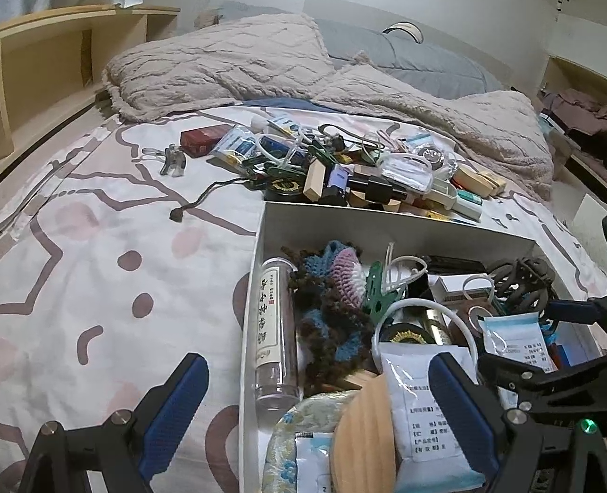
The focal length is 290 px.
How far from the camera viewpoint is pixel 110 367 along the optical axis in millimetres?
141

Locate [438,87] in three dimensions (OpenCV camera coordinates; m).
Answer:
(0.487, -0.603, 0.876)

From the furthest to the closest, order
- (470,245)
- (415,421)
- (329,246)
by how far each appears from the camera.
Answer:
1. (470,245)
2. (329,246)
3. (415,421)

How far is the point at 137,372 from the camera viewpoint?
0.473 feet

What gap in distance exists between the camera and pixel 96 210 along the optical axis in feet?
0.81

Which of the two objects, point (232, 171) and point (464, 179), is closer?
point (232, 171)

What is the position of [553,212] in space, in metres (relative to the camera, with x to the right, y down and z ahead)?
(0.594, -0.103, 0.500)

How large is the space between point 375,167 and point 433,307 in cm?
25.6

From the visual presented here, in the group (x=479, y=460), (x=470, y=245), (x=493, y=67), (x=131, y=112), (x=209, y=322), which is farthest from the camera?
(x=493, y=67)

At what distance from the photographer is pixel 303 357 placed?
0.17 meters

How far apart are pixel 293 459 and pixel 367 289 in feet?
0.39

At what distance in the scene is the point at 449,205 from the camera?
0.36 m

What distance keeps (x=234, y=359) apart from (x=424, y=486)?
133 millimetres

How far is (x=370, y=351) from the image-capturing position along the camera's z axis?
163 millimetres

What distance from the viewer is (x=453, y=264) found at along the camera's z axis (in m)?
0.25

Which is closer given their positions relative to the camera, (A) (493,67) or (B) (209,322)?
(B) (209,322)

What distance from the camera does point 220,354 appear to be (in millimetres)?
167

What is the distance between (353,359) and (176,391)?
10.9cm

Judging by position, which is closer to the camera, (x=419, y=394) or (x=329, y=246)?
(x=419, y=394)

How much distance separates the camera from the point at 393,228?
0.24 meters

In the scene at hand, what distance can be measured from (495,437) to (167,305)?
0.666 feet

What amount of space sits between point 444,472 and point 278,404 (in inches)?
3.86

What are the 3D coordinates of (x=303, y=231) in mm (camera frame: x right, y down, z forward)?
(0, -12, 239)
